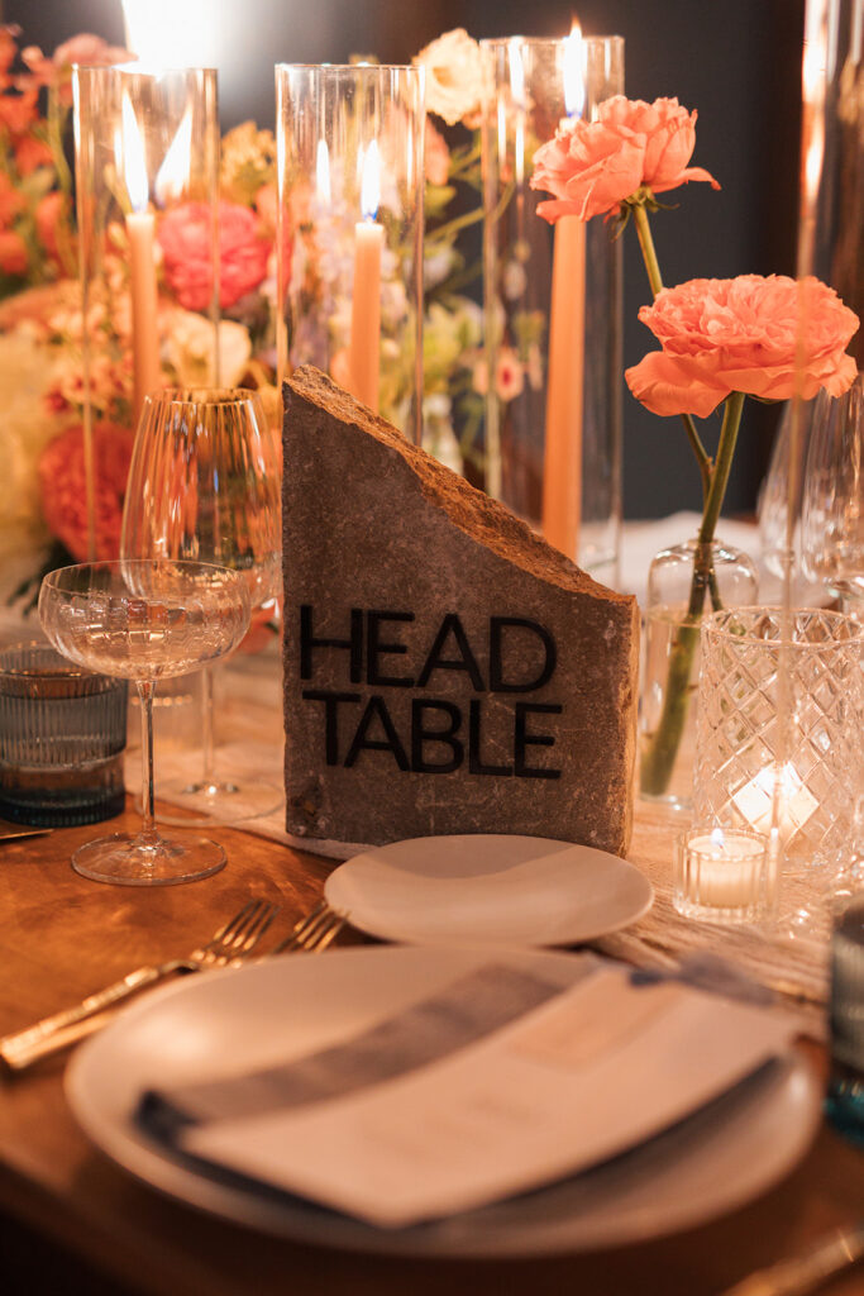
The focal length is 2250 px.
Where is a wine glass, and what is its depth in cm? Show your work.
Location: (210, 524)
Edges: (199, 387), (225, 819)
Size in pixels = sqrt((225 - 199)^2 + (819 - 387)^2) = 433 px
Actual size ≈ 22.9 cm
Distance from the camera = focal length * actual size / size in pixels = 2250 * 22.9 / 433 = 119.0 cm
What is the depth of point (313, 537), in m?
1.12
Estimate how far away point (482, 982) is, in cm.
90.1
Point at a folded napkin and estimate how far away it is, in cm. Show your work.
Location: (477, 1090)
Edges: (151, 1132), (788, 1028)
Size in pixels = sqrt((788 - 151)^2 + (1132 - 1028)^2) = 645 px
Actual size ≈ 24.1 cm
Distance from the camera = focal length * actual size / size in pixels = 2250 * 24.1 / 645 = 84.1 cm
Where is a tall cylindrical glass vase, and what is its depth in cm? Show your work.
Location: (552, 309)
Edges: (536, 41), (572, 557)
Size in pixels = sqrt((572 - 536)^2 + (557 - 41)^2) = 517 px
Actual size ≈ 28.6 cm
Distance from the camera = focal length * actual size / size in pixels = 2250 * 28.6 / 517 = 124.5 cm
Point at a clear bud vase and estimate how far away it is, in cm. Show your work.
Location: (681, 656)
Edges: (652, 799), (703, 547)
Size in pixels = sqrt((703 - 652)^2 + (799 - 547)^2) = 257 px
Actual size ≈ 13.3 cm
Distance from the camera = focal length * actual size / size in pixels = 2250 * 13.3 / 257 = 116.4 cm
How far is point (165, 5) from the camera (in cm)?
149.7
